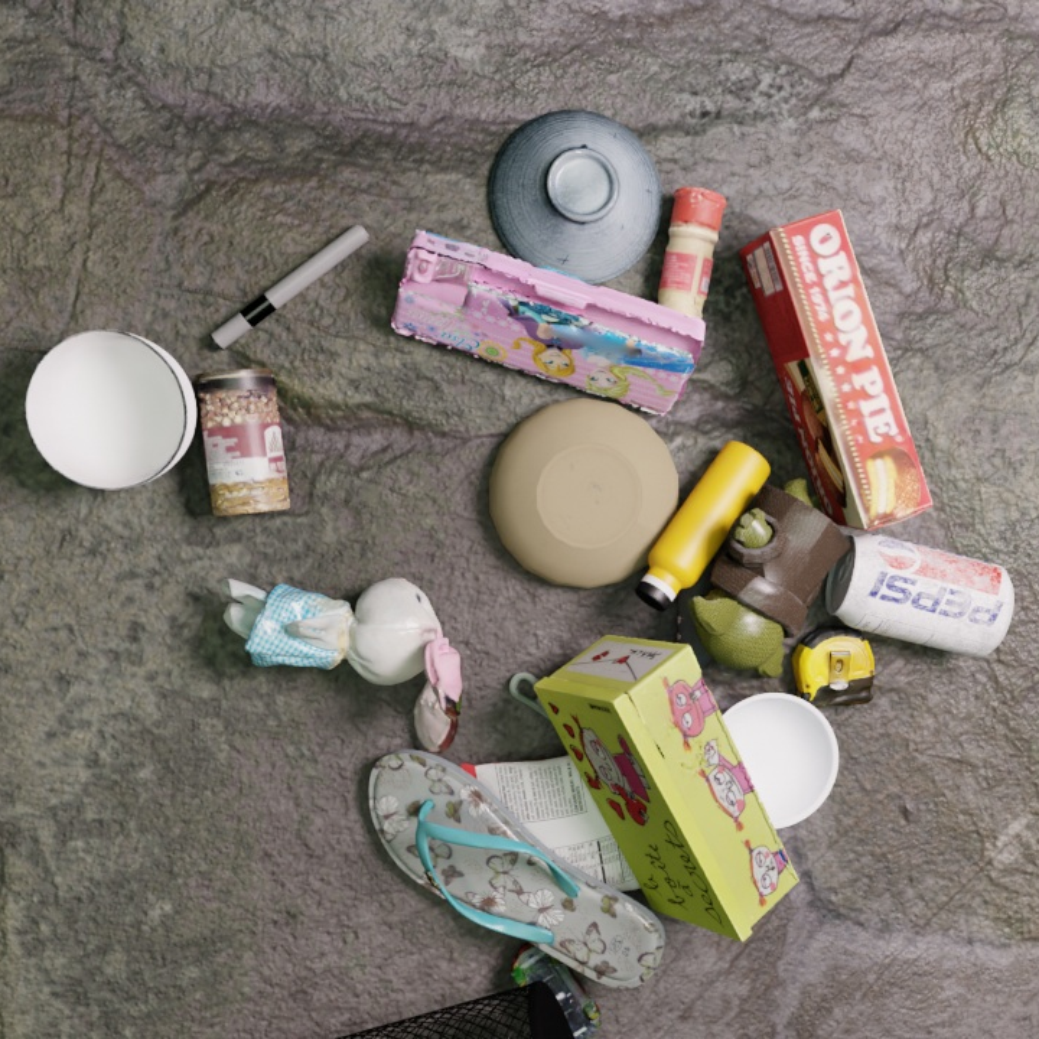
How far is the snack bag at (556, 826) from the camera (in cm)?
105.2
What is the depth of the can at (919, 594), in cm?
106.9
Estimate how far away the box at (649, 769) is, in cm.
100.0
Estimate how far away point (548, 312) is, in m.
0.978
